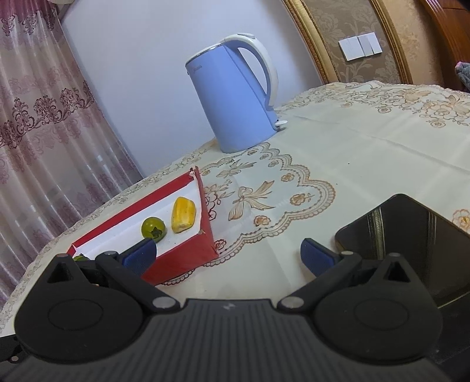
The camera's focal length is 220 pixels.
Is the yellow fruit @ (183, 217) a place that the blue kettle reaches by moving closer to the camera or farther from the camera?
closer

For the blue kettle to end up at the black phone, does it shift right or left?
right

Given that the red-rimmed box @ (181, 252) won't move, must the black phone go left or right to reach it?
left

Reply with right or left: which side of the yellow fruit @ (183, 217) is the black phone on in the image?
right

Based on the photo, is the yellow fruit @ (183, 217) narrow enough to grip with fingers that open to 5.1 centimetres? (Y/N)
Y.

hey, quick one: if someone slid the red-rimmed box @ (181, 252) over to the black phone, would it be getting closer to the camera or farther from it?
closer

Say whether the black phone appears up or down from the blue kettle in the image.
down

